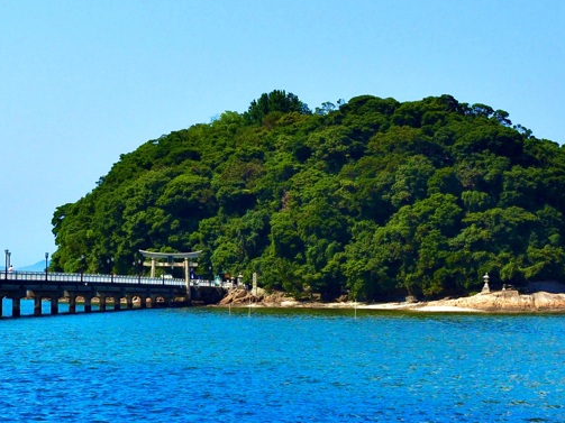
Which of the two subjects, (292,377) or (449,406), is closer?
(449,406)

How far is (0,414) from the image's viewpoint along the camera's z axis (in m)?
42.0

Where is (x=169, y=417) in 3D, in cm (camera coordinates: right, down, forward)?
(-421, 768, 4161)

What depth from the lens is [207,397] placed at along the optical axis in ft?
158

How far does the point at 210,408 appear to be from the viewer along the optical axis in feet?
146

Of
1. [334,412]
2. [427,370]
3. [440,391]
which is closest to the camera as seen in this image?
[334,412]

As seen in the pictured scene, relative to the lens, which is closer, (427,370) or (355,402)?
(355,402)

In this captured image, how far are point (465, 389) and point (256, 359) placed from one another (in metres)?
17.6

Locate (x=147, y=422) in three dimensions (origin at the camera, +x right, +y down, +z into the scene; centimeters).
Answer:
(-486, 762, 4037)

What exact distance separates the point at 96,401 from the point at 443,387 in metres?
17.0

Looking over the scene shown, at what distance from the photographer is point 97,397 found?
47710 millimetres

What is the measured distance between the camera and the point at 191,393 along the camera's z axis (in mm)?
49693

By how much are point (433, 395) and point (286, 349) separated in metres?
26.4

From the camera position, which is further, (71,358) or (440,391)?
(71,358)

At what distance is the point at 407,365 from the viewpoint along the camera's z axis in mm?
65084

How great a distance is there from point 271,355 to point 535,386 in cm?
2024

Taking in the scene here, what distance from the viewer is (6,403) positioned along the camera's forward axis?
45.5m

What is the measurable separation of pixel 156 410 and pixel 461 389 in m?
16.1

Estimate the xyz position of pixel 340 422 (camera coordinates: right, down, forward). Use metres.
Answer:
(2.12, 7.69, 41.16)

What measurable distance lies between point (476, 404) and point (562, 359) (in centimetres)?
2593

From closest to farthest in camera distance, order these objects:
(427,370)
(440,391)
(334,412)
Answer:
(334,412)
(440,391)
(427,370)

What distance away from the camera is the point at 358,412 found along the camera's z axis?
144 ft

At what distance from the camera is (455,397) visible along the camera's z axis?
164 ft
